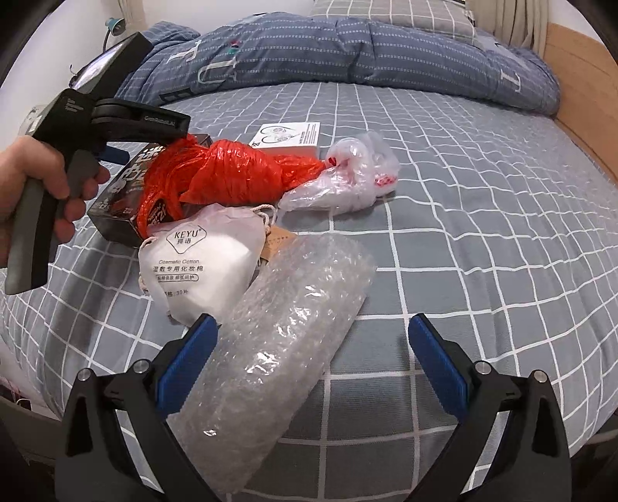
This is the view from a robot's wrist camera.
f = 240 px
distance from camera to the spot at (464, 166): 25.4 centimetres
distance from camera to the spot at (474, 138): 32.5 centimetres
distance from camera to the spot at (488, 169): 25.1 centimetres
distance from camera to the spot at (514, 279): 15.1 centimetres
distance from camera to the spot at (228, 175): 17.4 centimetres
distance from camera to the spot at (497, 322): 13.1 centimetres
